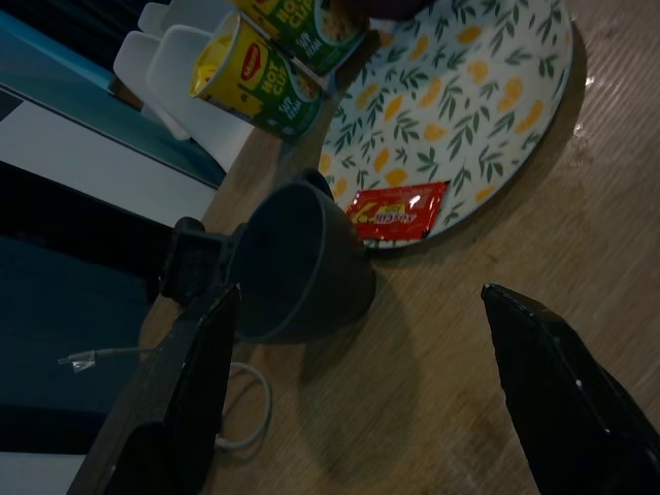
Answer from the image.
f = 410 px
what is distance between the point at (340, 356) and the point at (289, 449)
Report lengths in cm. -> Roughly 7.3 centimetres
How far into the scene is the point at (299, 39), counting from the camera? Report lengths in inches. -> Roughly 13.7 inches
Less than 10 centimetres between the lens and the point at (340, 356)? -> No
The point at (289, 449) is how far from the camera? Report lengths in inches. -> Roughly 10.7 inches
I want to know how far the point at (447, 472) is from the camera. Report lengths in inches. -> Roughly 7.5 inches
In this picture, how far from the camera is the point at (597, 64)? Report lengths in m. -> Roughly 0.205 metres
